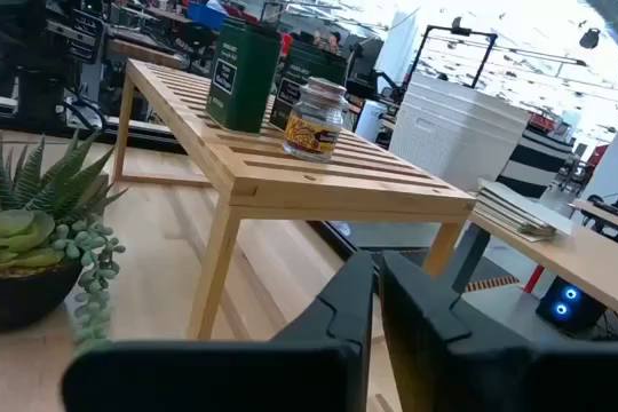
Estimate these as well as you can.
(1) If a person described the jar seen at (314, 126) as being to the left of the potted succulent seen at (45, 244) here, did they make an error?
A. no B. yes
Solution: B
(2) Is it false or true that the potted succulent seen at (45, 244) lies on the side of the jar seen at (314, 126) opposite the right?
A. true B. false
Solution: A
